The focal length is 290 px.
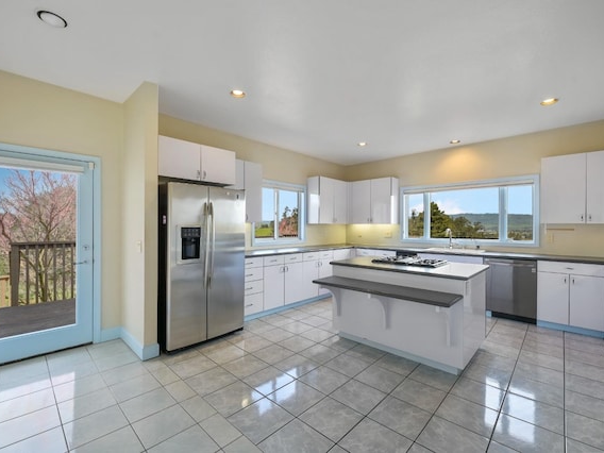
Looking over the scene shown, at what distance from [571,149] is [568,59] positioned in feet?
7.36

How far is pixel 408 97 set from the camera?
10.4 feet

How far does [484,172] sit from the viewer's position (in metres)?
4.74

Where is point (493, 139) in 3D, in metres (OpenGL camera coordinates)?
(3.16, 1.42, -4.61)

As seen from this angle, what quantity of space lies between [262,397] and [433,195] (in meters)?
4.70

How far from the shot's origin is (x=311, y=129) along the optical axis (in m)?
4.29

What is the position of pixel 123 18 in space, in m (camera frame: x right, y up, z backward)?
(-1.25, 1.47, -2.06)

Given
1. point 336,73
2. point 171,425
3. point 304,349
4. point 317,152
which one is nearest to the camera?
point 171,425

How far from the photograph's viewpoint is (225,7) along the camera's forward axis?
1.94m

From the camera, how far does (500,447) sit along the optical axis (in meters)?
1.77

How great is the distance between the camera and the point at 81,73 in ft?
9.31

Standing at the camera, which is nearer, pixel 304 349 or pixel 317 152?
pixel 304 349

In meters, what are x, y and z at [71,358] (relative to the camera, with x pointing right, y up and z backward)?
(-2.35, -1.35, -3.01)

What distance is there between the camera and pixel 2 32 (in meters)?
2.24

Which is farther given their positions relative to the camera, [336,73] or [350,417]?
[336,73]

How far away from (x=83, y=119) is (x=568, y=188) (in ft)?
20.1

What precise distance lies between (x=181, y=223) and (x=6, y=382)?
1.96 meters

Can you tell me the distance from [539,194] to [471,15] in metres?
3.41

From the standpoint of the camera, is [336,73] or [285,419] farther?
[336,73]

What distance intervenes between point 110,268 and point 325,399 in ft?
9.40

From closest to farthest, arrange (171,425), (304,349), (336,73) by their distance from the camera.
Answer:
(171,425), (336,73), (304,349)

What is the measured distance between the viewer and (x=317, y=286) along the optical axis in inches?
205

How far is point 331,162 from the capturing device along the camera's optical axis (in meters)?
6.41
